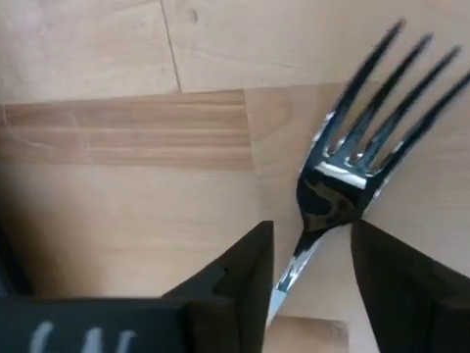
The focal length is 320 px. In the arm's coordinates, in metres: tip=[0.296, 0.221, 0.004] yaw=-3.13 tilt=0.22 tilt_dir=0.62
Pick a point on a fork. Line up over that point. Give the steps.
Fork: at (343, 179)
Spot straight below the gripper: (311, 231)
Error right in the image ≈ 0.008 m
Error up in the image ≈ 0.021 m
Image right, in the arm's axes = (cos(yaw), sin(yaw)) = (cos(-3.13), sin(-3.13)) = (-1.000, -0.012)
Image up, in the arm's axes = (-sin(yaw), cos(yaw)) = (0.012, -1.000)
Move = error right · image right + error up · image up = 0.008 · (-1.000, -0.012) + 0.021 · (0.012, -1.000) = (-0.008, -0.021) m
Target = tip + move = (0.296, 0.221) + (-0.008, -0.021) = (0.288, 0.200) m
Distance to move = √((-0.008)² + (-0.021)²) = 0.022 m
Already lined up (within 0.02 m)? 0.022 ≥ 0.02, so no
